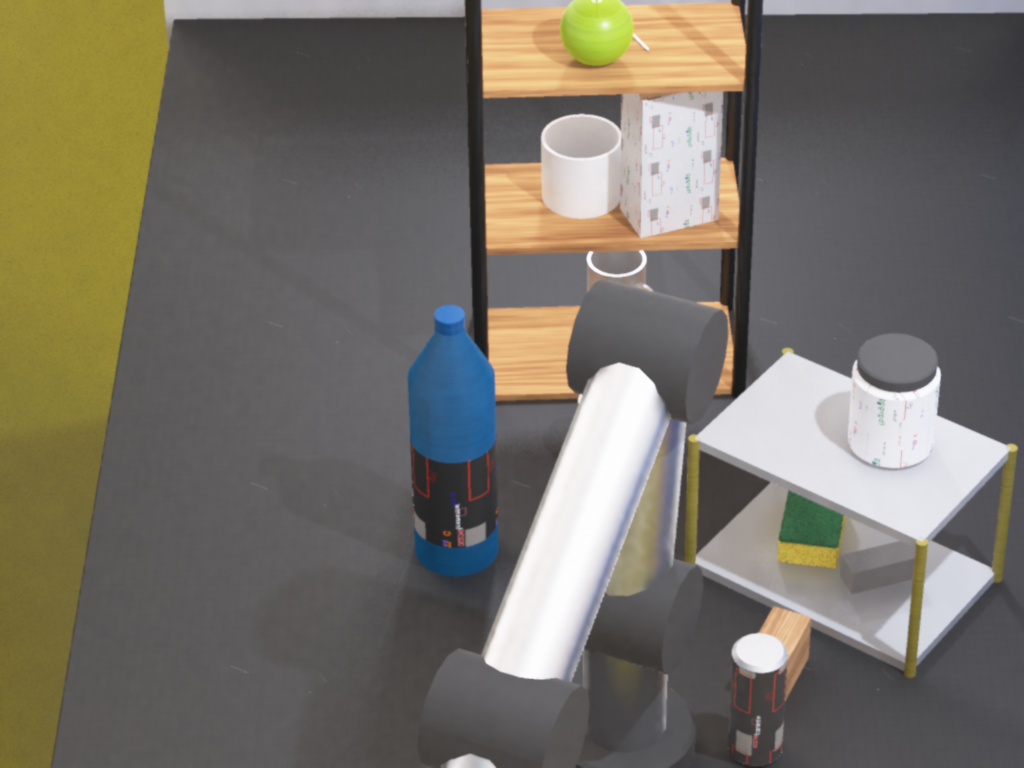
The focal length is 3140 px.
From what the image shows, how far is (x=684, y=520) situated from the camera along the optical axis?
3.338 meters

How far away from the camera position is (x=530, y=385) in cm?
350.5

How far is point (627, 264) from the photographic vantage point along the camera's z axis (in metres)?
3.540

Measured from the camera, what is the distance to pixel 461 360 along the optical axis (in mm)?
3122

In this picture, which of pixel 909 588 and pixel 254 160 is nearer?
pixel 909 588

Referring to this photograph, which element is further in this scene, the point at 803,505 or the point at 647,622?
the point at 803,505

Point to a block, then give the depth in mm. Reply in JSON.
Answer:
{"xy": [877, 566], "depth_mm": 3219}

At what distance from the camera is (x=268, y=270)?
3691mm

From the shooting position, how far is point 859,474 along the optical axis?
312.1cm

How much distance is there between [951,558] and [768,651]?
360 mm

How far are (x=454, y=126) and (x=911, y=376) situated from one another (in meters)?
1.023

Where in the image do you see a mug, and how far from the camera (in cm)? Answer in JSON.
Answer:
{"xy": [581, 166], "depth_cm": 336.4}

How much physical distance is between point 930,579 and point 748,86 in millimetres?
542

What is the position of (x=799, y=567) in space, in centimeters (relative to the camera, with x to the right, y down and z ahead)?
(29.8, 19.0, 326.2)

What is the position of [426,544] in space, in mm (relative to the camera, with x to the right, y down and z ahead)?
(-89, 167, 3262)

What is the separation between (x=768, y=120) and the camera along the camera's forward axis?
392.1 cm

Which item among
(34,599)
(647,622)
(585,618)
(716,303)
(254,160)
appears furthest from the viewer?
(34,599)

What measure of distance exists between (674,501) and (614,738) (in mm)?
276

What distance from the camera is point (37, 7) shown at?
212.13 inches
